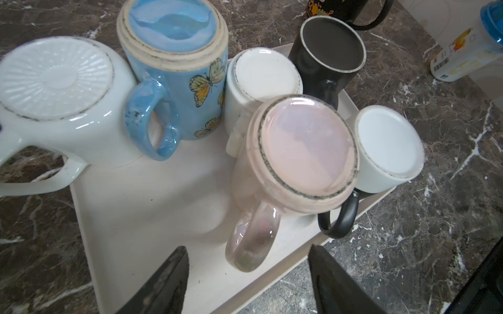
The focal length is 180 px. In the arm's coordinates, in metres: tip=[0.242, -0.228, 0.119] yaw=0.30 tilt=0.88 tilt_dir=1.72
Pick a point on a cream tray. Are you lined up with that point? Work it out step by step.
Cream tray: pixel (149, 217)
Going straight down, the gripper lands at: (242, 255)
Offset right in the picture ≈ -0.087 m
Offset up in the picture ≈ 0.029 m
Picture right, in the arm's axes = (cos(yaw), sin(yaw)) = (cos(0.30), sin(0.30)) = (0.955, 0.296)
Picture up, in the arm's axes = (-sin(yaw), cos(yaw)) = (-0.296, 0.955)
Move = offset right × picture right + offset up × picture up = -0.087 × (0.955, 0.296) + 0.029 × (-0.296, 0.955) = (-0.092, 0.002) m
Goal = tip + move = (0.242, -0.228) + (-0.092, 0.002) = (0.150, -0.226) m
Distance to move = √((-0.092)² + 0.002²) = 0.092 m
Lined up (within 0.02 m)? 0.092 ≥ 0.02, so no
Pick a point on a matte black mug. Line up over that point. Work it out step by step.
Matte black mug: pixel (332, 46)
Going straight down, the gripper lands at: (242, 255)
Offset right in the picture ≈ 0.095 m
Offset up in the picture ≈ 0.190 m
Picture right, in the arm's axes = (cos(yaw), sin(yaw)) = (cos(0.30), sin(0.30)) = (0.955, 0.296)
Picture up, in the arm's axes = (-sin(yaw), cos(yaw)) = (-0.296, 0.955)
Move = offset right × picture right + offset up × picture up = 0.095 × (0.955, 0.296) + 0.190 × (-0.296, 0.955) = (0.034, 0.210) m
Goal = tip + move = (0.242, -0.228) + (0.034, 0.210) = (0.276, -0.018) m
Distance to move = √(0.034² + 0.210²) = 0.213 m
Lined up already (within 0.02 m)? 0.213 ≥ 0.02, so no
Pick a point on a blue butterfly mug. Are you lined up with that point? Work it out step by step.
Blue butterfly mug: pixel (174, 68)
Going straight down, the gripper lands at: (242, 255)
Offset right in the picture ≈ -0.054 m
Offset up in the picture ≈ 0.116 m
Picture right, in the arm's axes = (cos(yaw), sin(yaw)) = (cos(0.30), sin(0.30)) = (0.955, 0.296)
Picture up, in the arm's axes = (-sin(yaw), cos(yaw)) = (-0.296, 0.955)
Move = offset right × picture right + offset up × picture up = -0.054 × (0.955, 0.296) + 0.116 × (-0.296, 0.955) = (-0.086, 0.095) m
Goal = tip + move = (0.242, -0.228) + (-0.086, 0.095) = (0.156, -0.133) m
Distance to move = √((-0.086)² + 0.095²) = 0.128 m
Lined up (within 0.02 m)? 0.128 ≥ 0.02, so no
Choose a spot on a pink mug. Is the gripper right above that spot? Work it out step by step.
Pink mug: pixel (307, 147)
Going straight down, the gripper lands at: (242, 255)
Offset right in the picture ≈ 0.039 m
Offset up in the picture ≈ 0.062 m
Picture right, in the arm's axes = (cos(yaw), sin(yaw)) = (cos(0.30), sin(0.30)) = (0.955, 0.296)
Picture up, in the arm's axes = (-sin(yaw), cos(yaw)) = (-0.296, 0.955)
Move = offset right × picture right + offset up × picture up = 0.039 × (0.955, 0.296) + 0.062 × (-0.296, 0.955) = (0.019, 0.071) m
Goal = tip + move = (0.242, -0.228) + (0.019, 0.071) = (0.261, -0.157) m
Distance to move = √(0.019² + 0.071²) = 0.073 m
Lined up (within 0.02 m)? 0.073 ≥ 0.02, so no
